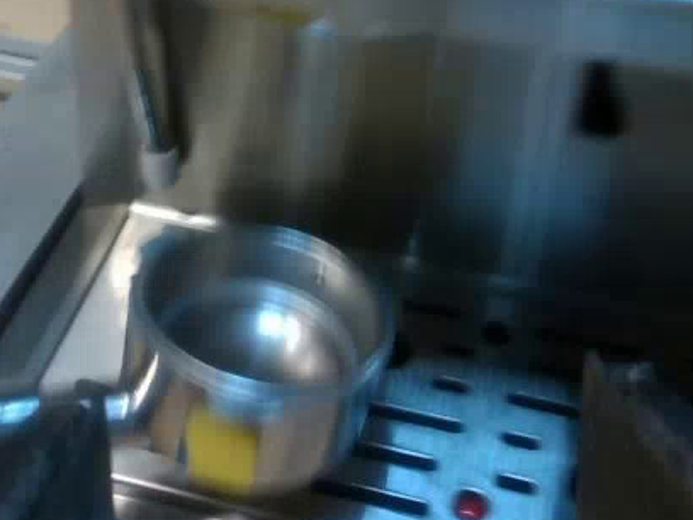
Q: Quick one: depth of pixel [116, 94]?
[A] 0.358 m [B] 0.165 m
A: [A]
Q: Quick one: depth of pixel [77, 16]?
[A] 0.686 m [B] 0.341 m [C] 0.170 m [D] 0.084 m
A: [B]
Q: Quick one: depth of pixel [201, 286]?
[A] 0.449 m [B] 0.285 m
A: [B]
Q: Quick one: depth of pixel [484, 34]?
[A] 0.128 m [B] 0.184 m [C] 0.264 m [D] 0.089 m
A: [B]
